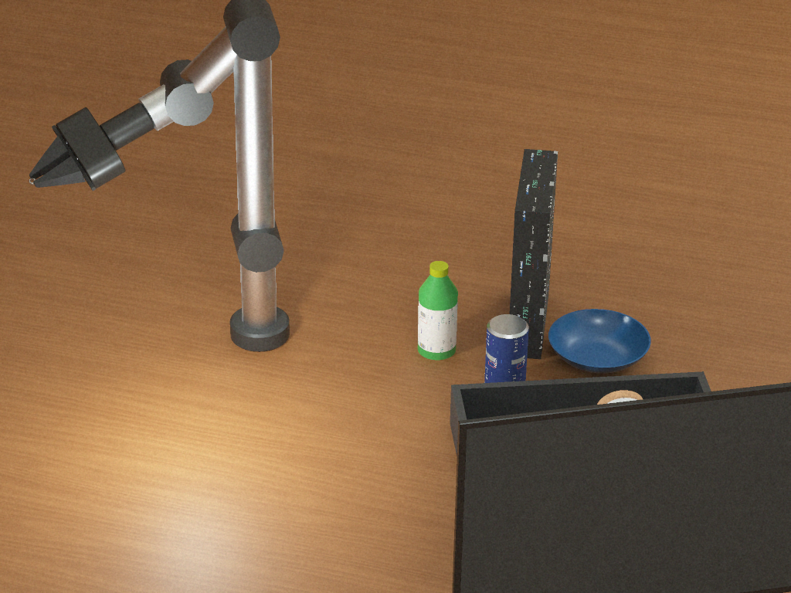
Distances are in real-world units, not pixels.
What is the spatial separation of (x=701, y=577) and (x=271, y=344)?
3.099 ft

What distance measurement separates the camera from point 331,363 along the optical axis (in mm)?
3332

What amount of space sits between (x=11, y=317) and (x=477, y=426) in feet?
4.015

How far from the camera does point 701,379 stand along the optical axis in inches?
125.13

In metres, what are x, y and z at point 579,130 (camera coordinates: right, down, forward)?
(0.361, -0.325, 3.989)

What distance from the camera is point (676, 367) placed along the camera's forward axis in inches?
131.23

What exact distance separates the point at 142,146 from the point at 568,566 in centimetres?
160.6

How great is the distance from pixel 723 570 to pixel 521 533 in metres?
0.300

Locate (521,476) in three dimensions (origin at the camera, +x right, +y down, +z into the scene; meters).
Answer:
(0.156, 0.223, 2.527)

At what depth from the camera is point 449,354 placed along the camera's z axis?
3345 millimetres

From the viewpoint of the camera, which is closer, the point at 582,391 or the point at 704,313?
the point at 582,391

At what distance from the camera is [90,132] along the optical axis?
314.0cm

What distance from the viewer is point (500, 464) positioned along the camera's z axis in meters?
2.510

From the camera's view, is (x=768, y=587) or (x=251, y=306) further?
(x=251, y=306)

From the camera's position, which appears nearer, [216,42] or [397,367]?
[216,42]

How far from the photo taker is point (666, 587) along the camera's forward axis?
2.686 m

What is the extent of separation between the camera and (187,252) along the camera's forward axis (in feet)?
11.827
